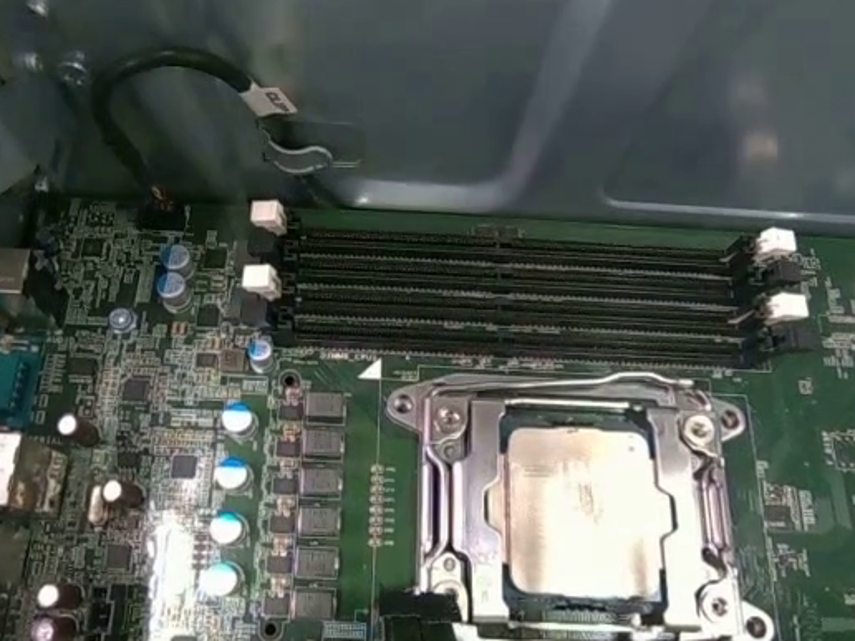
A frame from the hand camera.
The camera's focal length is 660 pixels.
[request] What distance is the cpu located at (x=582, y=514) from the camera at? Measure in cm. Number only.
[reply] 17.3
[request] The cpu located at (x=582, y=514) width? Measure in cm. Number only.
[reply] 5.1
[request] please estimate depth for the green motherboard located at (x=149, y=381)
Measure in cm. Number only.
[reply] 18.7
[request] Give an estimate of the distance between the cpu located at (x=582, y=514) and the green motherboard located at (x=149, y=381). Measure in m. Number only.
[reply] 0.125
